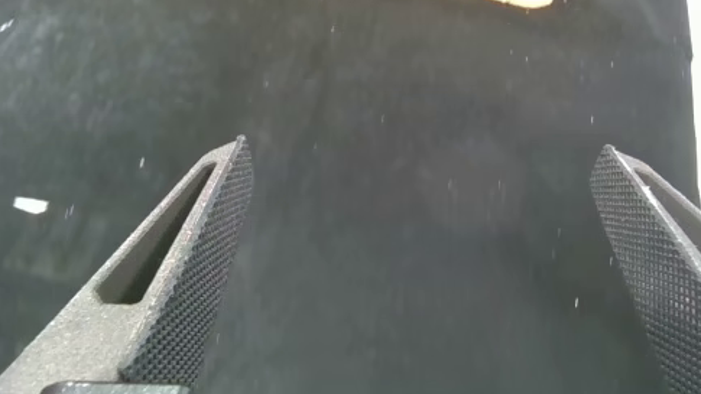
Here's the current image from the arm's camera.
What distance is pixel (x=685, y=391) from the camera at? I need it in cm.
about 8.8 centimeters
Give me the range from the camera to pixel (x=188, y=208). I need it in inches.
about 4.3 inches
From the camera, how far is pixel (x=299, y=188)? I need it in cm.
about 34.9 centimeters
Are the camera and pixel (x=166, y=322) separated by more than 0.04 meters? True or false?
true
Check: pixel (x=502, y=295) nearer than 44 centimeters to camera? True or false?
true
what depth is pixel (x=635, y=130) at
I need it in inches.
about 14.9 inches
